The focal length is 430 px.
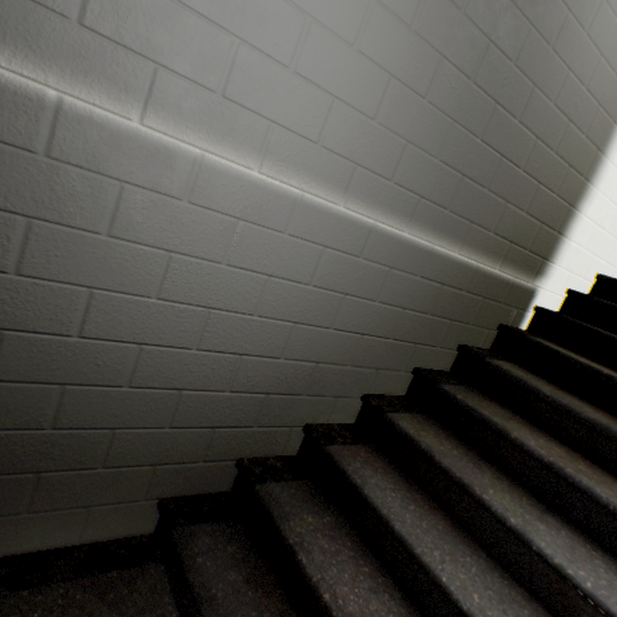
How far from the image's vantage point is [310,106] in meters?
1.41

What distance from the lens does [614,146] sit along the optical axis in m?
2.58

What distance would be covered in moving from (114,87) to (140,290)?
23.3 inches

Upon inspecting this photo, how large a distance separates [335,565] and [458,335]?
1.40 metres

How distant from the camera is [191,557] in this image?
1540 millimetres

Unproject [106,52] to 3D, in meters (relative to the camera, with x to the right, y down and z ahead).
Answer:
(-0.52, -0.66, 1.04)

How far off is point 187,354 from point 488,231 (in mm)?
1627

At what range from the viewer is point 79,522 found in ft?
5.14

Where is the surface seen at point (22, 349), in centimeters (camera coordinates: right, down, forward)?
(-84, 12, 121)

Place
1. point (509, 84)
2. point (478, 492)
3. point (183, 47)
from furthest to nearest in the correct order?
point (509, 84), point (478, 492), point (183, 47)

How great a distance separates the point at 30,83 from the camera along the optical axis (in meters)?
0.98

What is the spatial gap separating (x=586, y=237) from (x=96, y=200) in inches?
115

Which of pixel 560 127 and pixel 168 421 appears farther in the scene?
pixel 560 127

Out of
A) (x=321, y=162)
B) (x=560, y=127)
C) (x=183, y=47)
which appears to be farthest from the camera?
(x=560, y=127)

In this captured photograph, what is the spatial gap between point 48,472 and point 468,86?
7.07 feet

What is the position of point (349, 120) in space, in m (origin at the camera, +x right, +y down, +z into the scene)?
(0.14, -0.68, 1.52)

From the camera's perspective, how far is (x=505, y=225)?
2293 mm

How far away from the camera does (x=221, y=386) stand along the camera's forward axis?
1.68m

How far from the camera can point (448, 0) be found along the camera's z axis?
1.55 meters

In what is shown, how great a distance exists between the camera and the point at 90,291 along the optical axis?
126cm

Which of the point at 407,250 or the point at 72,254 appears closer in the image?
the point at 72,254

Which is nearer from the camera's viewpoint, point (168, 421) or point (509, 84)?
point (168, 421)

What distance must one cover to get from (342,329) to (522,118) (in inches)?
51.7
